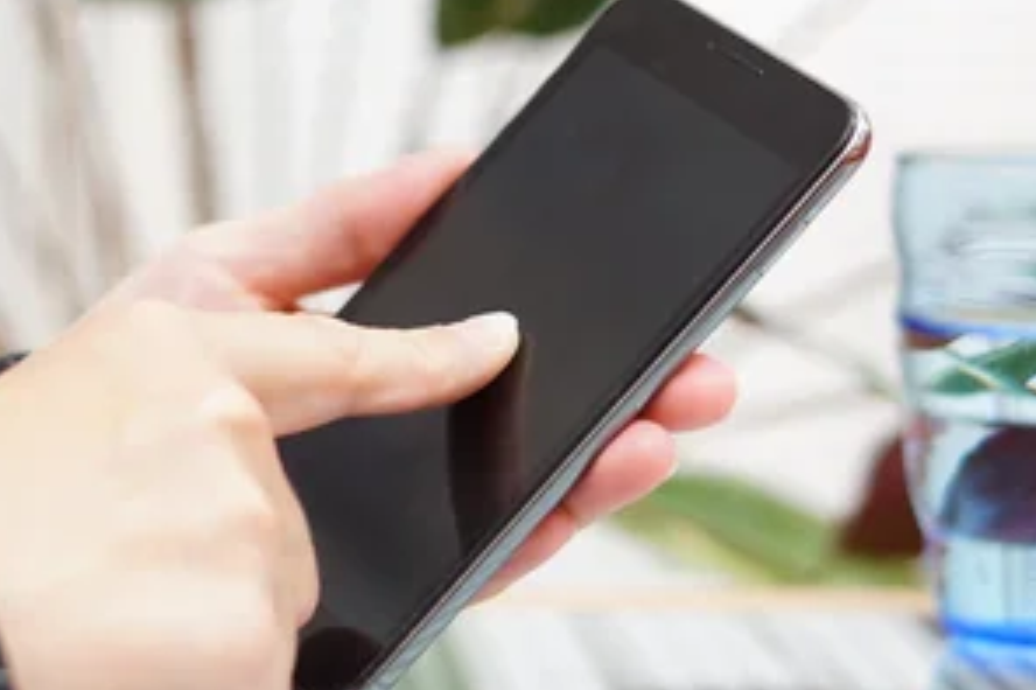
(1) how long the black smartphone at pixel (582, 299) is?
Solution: Approximately 14.9 centimeters.
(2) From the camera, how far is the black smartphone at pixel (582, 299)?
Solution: That's 65.7 centimeters.
